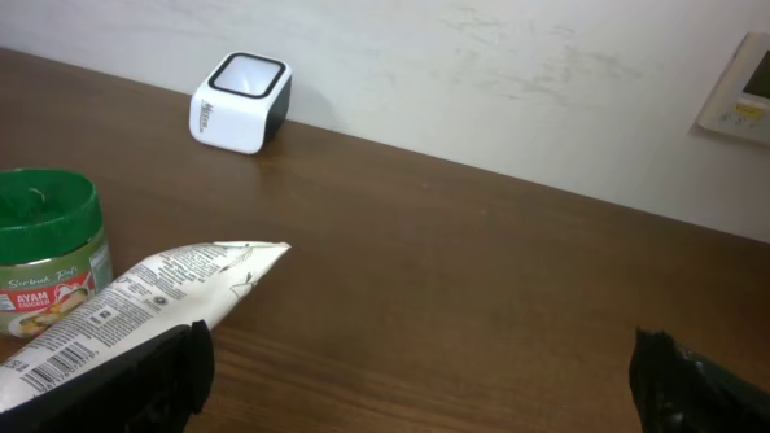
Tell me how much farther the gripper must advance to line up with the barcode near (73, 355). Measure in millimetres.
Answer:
I'd say 80 mm.
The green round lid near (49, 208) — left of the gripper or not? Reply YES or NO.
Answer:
YES
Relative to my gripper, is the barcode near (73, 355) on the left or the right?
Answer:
Left!
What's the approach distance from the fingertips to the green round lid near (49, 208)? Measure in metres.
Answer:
That'd be 0.138 m.
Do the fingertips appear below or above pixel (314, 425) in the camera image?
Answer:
The fingertips appear above pixel (314, 425) in the camera image.
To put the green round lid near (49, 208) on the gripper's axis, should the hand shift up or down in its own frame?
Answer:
You'd move down.
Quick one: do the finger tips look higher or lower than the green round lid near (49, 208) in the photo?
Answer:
The finger tips are lower in the photo.
